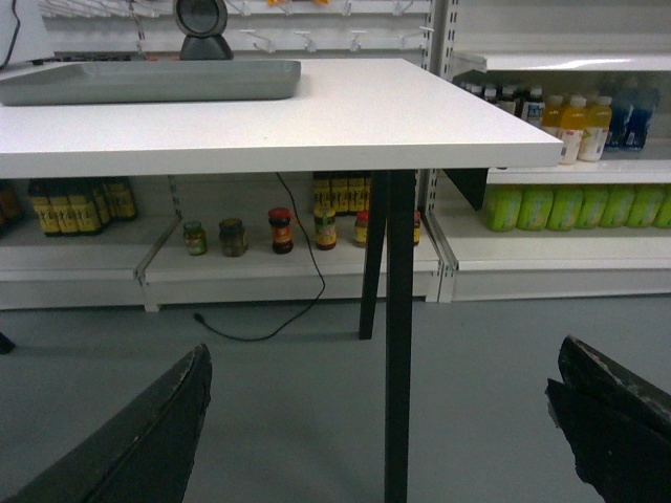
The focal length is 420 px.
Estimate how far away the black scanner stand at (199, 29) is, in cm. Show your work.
Actual size ~ 7.8 cm
Edges: (183, 32), (226, 26)
Size in pixels = sqrt((226 - 183)**2 + (32 - 26)**2) = 43 px
Distance = focal length * actual size / size in pixels = 420 * 7.8 / 43 = 76.2 cm
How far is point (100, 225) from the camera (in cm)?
149.1
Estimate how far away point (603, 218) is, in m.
1.48
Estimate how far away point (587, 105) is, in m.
1.27
